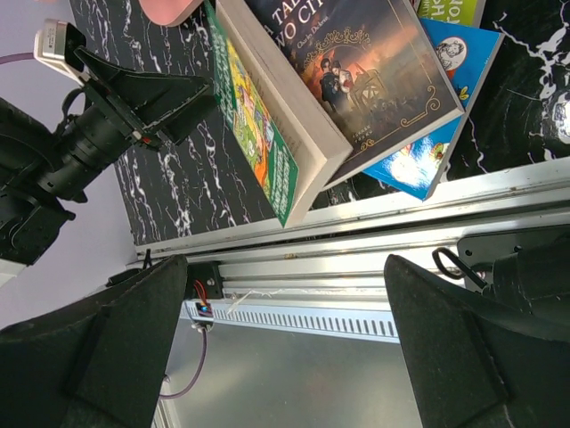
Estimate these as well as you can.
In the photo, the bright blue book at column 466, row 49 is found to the right of the gripper.
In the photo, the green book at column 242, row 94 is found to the left of the gripper.
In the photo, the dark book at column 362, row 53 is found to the right of the gripper.
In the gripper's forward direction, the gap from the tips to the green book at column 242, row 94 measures 225 mm.
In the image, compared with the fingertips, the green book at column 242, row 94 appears higher.
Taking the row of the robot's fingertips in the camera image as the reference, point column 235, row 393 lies below it.
